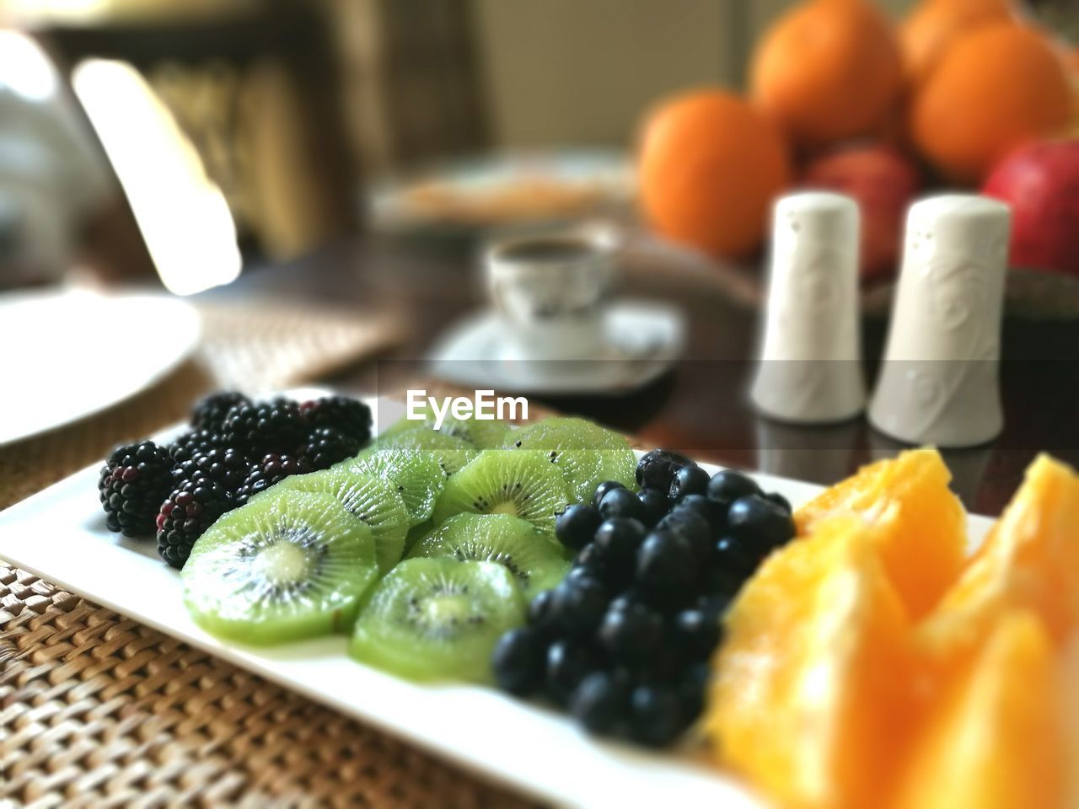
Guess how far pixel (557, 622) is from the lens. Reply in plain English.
Pixel (557, 622) sits about 34.7 centimetres away.
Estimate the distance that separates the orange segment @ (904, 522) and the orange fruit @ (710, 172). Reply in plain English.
Looks like 23.6 centimetres.
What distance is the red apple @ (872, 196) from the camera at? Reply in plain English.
Roughly 54.0 centimetres.
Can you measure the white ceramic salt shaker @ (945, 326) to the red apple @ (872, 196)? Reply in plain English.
Somewhere around 11.8 centimetres.
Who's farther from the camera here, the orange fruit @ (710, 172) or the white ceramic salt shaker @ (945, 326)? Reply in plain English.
the orange fruit
